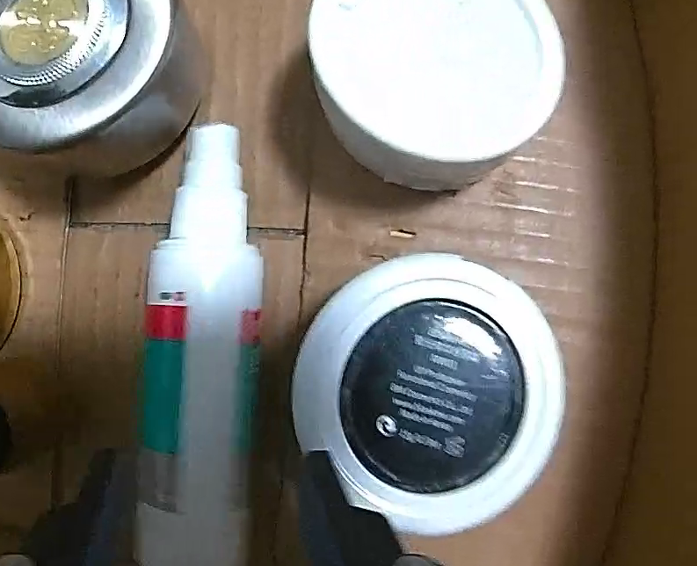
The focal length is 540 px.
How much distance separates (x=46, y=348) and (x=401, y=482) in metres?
0.12

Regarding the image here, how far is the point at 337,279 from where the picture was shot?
161 millimetres

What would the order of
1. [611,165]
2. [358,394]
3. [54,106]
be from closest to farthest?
[54,106]
[358,394]
[611,165]

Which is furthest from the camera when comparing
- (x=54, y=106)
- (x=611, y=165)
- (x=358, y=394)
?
(x=611, y=165)

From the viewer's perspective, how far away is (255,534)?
0.528 ft

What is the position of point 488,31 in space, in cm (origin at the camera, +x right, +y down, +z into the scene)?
(3.6, -5.8, 11.6)

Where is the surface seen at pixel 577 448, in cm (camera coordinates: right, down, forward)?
(7.8, 5.1, 16.1)

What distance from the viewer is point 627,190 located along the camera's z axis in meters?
0.16

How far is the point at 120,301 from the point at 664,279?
7.10 inches

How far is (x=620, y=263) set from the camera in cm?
16.2

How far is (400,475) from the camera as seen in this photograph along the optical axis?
133 mm

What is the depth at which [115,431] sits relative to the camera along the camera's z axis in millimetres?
159

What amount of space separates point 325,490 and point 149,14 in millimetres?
111

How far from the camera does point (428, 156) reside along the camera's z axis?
0.12m

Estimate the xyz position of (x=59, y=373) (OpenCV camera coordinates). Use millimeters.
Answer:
(-94, 29, 158)

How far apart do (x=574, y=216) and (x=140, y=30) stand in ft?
0.44

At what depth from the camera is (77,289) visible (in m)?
0.16

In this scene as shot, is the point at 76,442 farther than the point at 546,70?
Yes

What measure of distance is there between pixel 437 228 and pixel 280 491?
9.4 cm

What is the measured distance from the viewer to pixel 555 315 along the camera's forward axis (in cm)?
16.2

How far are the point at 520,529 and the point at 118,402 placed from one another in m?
0.14

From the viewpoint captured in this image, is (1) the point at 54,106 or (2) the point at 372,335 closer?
(1) the point at 54,106

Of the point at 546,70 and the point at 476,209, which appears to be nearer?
the point at 546,70
